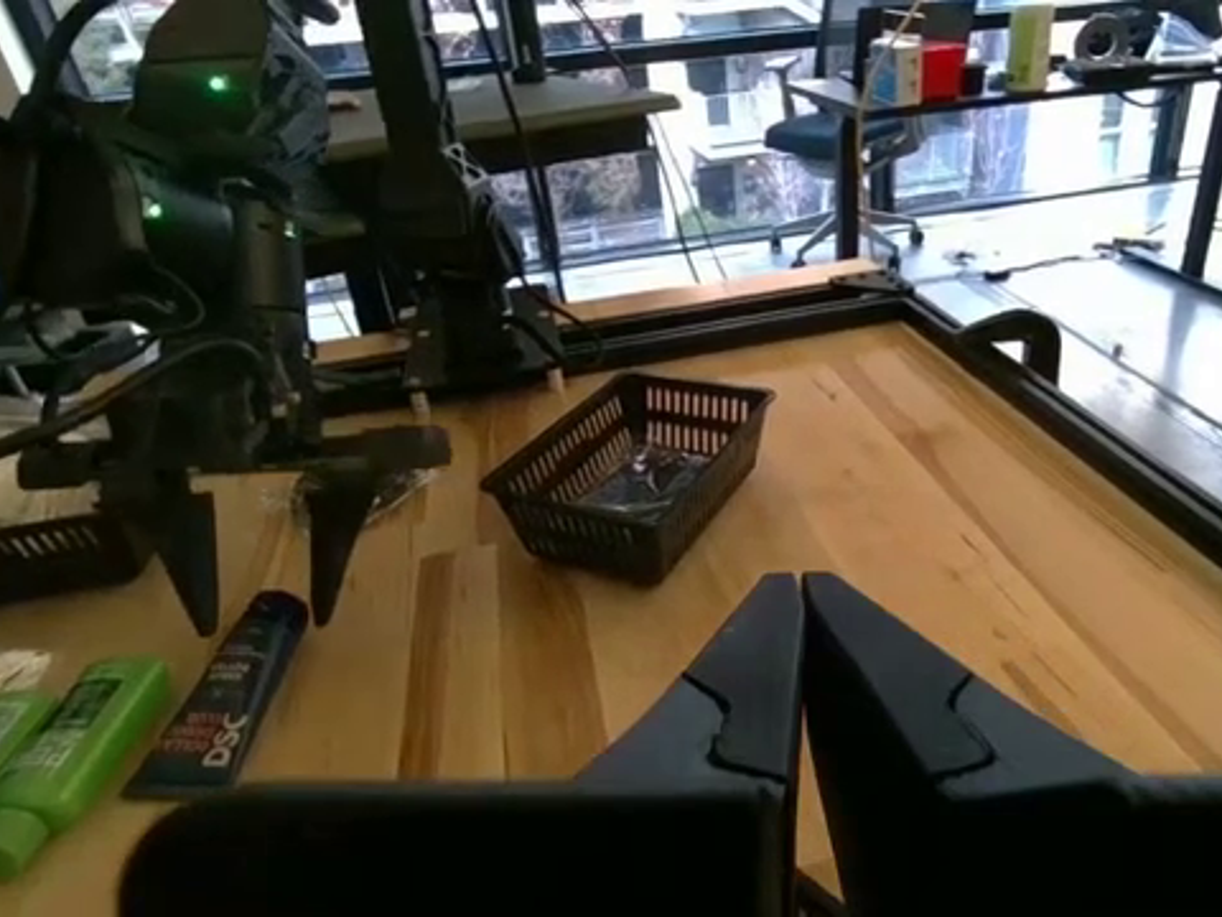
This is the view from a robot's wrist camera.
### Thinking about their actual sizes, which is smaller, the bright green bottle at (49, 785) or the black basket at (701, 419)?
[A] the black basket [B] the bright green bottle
B

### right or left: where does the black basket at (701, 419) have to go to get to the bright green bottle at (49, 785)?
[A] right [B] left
B

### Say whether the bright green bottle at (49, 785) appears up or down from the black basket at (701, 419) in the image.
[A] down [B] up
A

